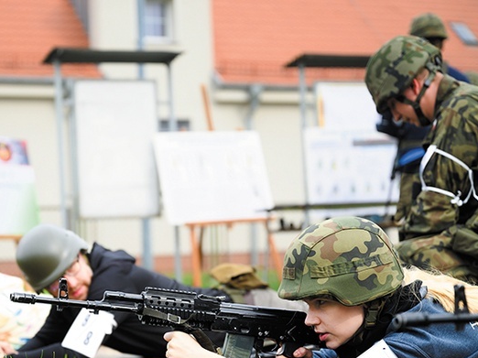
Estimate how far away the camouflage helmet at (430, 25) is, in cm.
816.4
